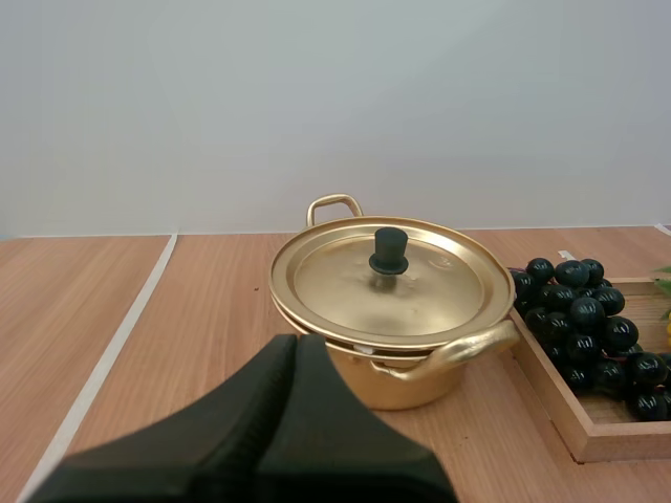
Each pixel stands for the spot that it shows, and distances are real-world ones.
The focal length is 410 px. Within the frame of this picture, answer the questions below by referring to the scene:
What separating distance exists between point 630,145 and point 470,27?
244 millimetres

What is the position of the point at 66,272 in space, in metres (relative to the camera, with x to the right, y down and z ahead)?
(-0.283, 0.025, 0.413)

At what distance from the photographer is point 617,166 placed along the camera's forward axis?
1.586 ft

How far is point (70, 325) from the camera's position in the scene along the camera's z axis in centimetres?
34.4

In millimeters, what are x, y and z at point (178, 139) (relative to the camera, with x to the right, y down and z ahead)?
(-175, -116, 431)

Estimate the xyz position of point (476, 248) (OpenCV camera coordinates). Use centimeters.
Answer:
(10.6, 0.0, 32.1)

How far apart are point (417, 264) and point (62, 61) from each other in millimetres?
383

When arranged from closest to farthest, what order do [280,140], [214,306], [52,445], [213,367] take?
[52,445]
[213,367]
[214,306]
[280,140]

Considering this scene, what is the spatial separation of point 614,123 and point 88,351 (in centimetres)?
57.1

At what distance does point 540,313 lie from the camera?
30.3cm

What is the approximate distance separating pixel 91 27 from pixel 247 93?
14.8 centimetres

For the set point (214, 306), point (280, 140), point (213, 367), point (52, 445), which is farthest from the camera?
point (280, 140)

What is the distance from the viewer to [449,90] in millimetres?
424

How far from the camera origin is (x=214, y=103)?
0.414m

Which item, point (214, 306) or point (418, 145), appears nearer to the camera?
point (214, 306)

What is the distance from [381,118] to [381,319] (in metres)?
0.263

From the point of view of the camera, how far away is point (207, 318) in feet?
1.168

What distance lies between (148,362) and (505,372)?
0.272m

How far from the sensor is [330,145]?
44.6 centimetres

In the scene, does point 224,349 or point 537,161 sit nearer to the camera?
point 224,349

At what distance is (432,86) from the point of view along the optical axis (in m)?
0.421

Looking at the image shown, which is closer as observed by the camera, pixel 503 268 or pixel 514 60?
pixel 503 268

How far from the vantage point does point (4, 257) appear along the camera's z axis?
1.434 ft
